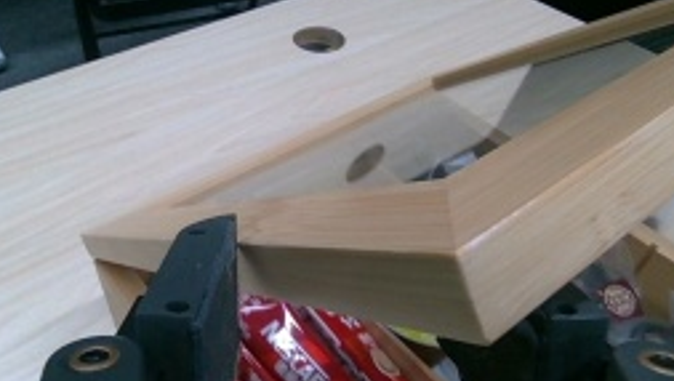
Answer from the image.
Guess how far the spot at <59, 326> is from the lens.
=> 30.6 centimeters
The spot at <283, 339> — depth?
=> 22.2 centimeters
In this picture, how far from the camera is the spot at <115, 129>?
=> 43.8 centimeters
